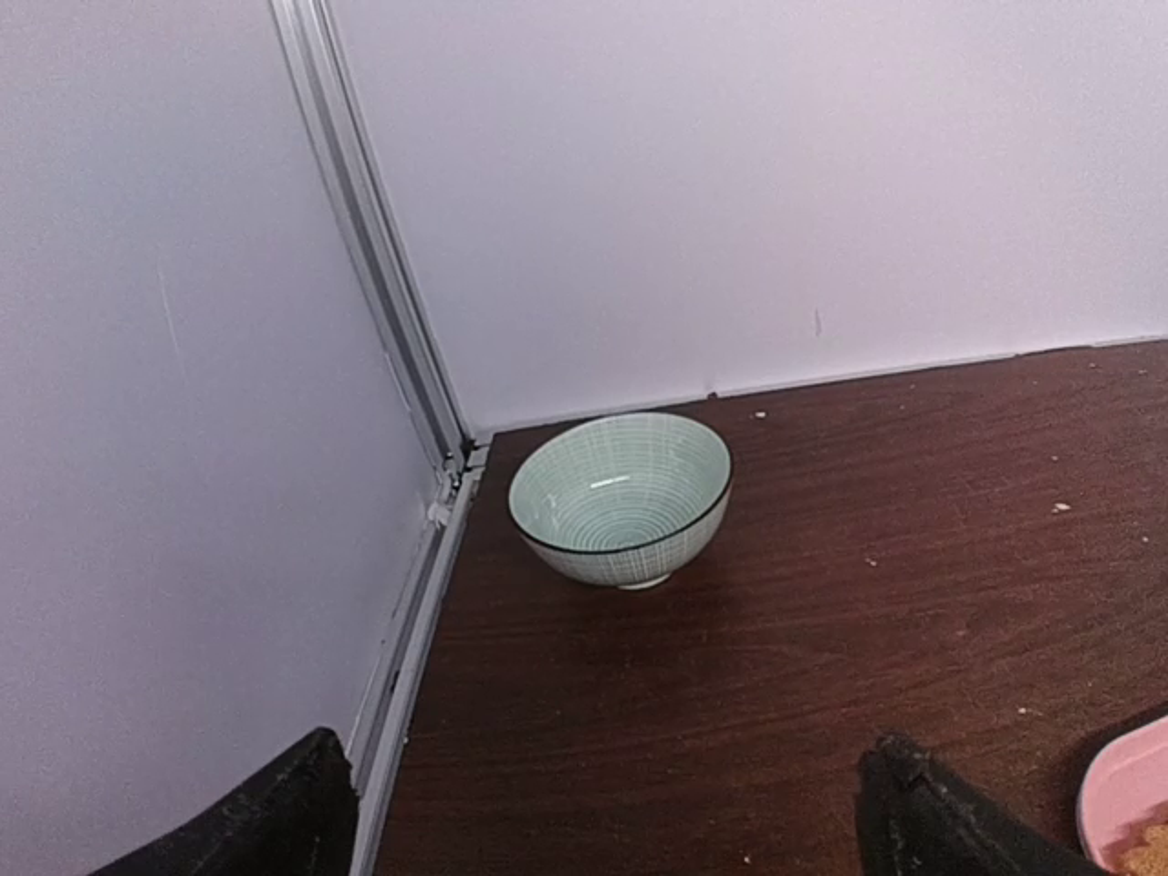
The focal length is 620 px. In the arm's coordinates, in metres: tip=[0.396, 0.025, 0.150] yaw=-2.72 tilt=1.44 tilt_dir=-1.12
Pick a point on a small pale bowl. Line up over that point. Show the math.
Small pale bowl: pixel (623, 497)
Where the gripper would land: below the image
Error right in the image ≈ -0.012 m
Error up in the image ≈ 0.220 m
Image right, in the arm's axes = (cos(yaw), sin(yaw)) = (cos(-2.72), sin(-2.72)) = (-0.912, -0.409)
Image up, in the arm's axes = (-sin(yaw), cos(yaw)) = (0.409, -0.912)
Move = error right × image right + error up × image up = -0.012 × (-0.912, -0.409) + 0.220 × (0.409, -0.912) = (0.101, -0.196) m
New position = tip + move = (0.396, 0.025) + (0.101, -0.196) = (0.497, -0.171) m
Length of the move = √(0.101² + (-0.196)²) = 0.220 m
Lined up before moving (within 0.02 m)? 0.220 ≥ 0.02, so no
